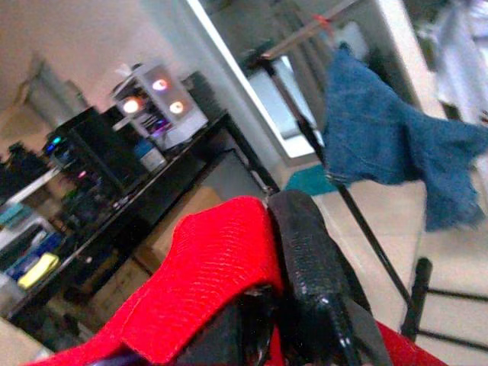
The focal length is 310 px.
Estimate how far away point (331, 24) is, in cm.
55.1
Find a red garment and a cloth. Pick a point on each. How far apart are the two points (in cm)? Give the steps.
Red garment: pixel (223, 255), depth ~ 6.0 cm
Cloth: pixel (378, 140), depth ~ 53.7 cm
Difference across the image ~ 25.8 cm
Depth difference = 53.7 - 6.0 = 47.7 cm
Distance = sqrt(difference across the image**2 + depth difference**2) = sqrt(25.8**2 + 47.7**2) = 54.2 cm
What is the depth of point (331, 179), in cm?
65.8
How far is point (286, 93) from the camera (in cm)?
68.5
